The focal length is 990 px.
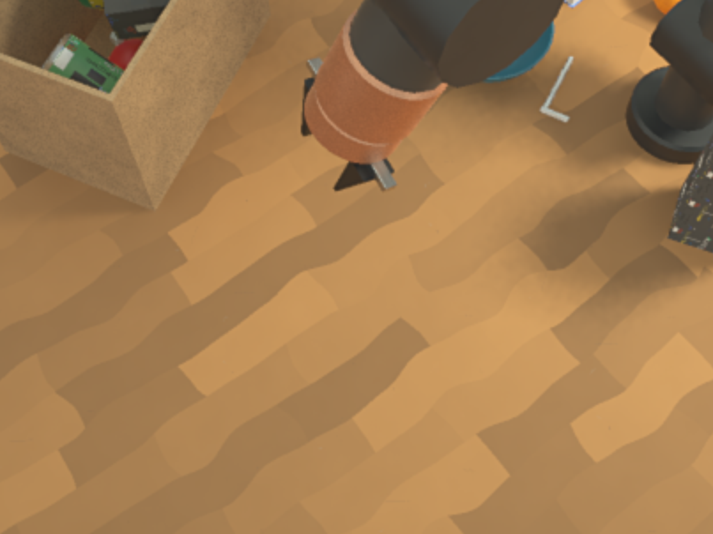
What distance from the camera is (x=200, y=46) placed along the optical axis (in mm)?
1051

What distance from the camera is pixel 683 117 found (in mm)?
1087

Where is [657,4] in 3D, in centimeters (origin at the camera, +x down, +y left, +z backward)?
(-31.7, -36.2, -119.5)

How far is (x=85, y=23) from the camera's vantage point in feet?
3.896

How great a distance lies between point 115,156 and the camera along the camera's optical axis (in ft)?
3.331

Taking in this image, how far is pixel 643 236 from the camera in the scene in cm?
109.3

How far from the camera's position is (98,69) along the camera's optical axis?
1010 mm

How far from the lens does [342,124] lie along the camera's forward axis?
62.5 cm

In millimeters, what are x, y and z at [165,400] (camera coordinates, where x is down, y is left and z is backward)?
(136, 196, -1016)

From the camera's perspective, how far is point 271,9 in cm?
122.3

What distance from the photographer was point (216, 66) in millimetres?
1115
